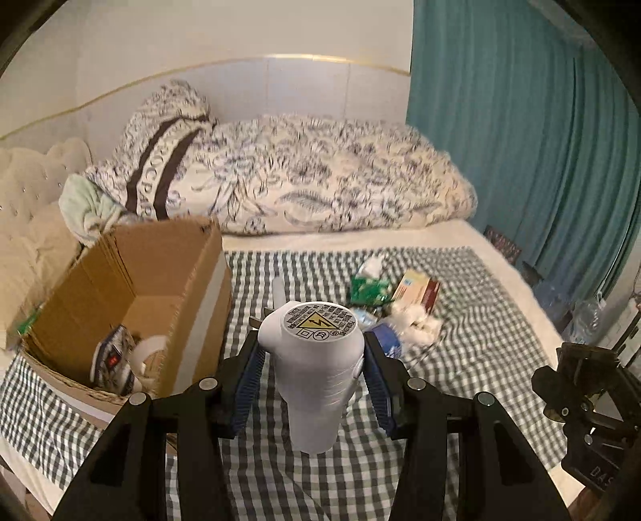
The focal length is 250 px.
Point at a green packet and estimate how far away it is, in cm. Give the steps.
Pixel: (368, 291)
Endpoints: (351, 290), (392, 293)
Size in the image = √((392 - 351)² + (293 - 290)²) = 41 px
Real size ≈ 7.0 cm
Distance = focal length × real size / size in the image = 250 × 7.0 / 41 = 42.7 cm
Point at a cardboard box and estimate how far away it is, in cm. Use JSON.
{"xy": [161, 277], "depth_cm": 37.9}
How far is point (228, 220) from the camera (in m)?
0.538
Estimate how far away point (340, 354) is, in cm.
9.3
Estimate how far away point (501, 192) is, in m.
1.368
